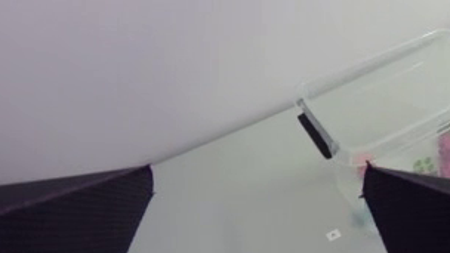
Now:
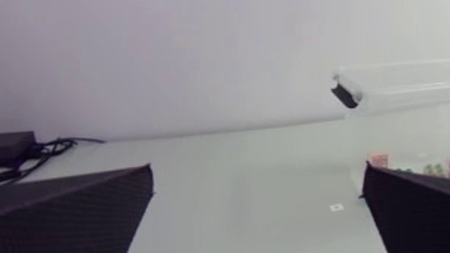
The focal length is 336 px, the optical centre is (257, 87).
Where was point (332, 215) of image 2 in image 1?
[329, 244]
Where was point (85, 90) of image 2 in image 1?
[41, 152]
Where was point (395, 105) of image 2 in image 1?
[381, 153]
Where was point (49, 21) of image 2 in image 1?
out of view
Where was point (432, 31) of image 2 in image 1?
out of view
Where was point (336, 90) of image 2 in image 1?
[302, 119]
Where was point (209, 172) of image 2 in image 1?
[194, 213]
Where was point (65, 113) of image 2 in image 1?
[32, 178]
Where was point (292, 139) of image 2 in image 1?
[266, 143]
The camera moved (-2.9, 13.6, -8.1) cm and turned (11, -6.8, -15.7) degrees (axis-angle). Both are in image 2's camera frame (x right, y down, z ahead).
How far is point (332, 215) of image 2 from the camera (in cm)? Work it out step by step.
In image 1: (329, 244)
Lens distortion: too large to triangulate
Depth by eye ≈ 42.8 cm
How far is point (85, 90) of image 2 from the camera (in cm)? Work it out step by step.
In image 1: (41, 152)
Lens distortion: too large to triangulate
Depth by eye ≈ 75.8 cm
